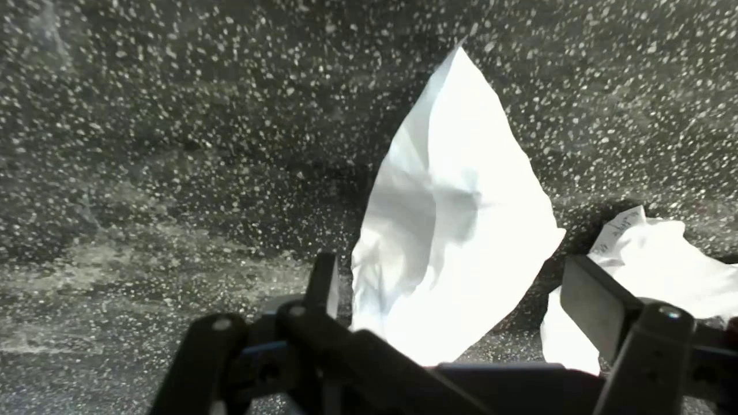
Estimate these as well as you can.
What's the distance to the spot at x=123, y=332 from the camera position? 26.6 cm
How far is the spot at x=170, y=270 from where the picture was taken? 23.6 cm
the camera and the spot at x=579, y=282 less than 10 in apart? yep
